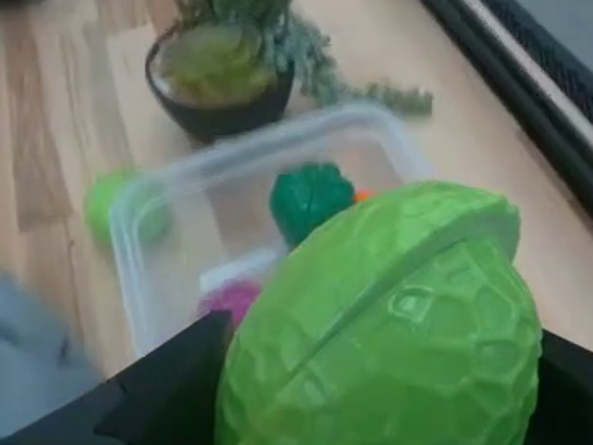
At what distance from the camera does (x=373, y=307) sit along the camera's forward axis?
0.067 metres

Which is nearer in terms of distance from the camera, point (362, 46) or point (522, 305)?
point (522, 305)

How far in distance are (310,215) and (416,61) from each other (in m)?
0.199

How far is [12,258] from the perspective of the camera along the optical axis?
0.356m

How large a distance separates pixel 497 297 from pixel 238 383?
37mm

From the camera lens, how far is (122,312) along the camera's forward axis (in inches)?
12.88

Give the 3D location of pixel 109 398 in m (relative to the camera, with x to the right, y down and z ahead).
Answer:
(-0.024, 0.023, 0.067)

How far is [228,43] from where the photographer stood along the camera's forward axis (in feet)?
1.101

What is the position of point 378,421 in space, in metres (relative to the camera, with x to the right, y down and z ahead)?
(0.010, 0.024, 0.063)

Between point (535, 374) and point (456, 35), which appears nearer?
point (535, 374)

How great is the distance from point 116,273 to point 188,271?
4.7cm

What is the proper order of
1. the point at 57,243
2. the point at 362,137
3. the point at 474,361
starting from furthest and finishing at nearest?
1. the point at 57,243
2. the point at 362,137
3. the point at 474,361

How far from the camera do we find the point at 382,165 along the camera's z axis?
1.225 feet

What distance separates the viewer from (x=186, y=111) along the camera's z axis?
34.2 centimetres

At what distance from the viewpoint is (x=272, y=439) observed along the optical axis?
0.215ft

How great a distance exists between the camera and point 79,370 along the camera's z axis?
285 mm

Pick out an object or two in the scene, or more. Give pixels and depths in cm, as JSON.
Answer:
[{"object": "bumpy light-green fruit", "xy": [382, 367], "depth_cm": 6.4}]
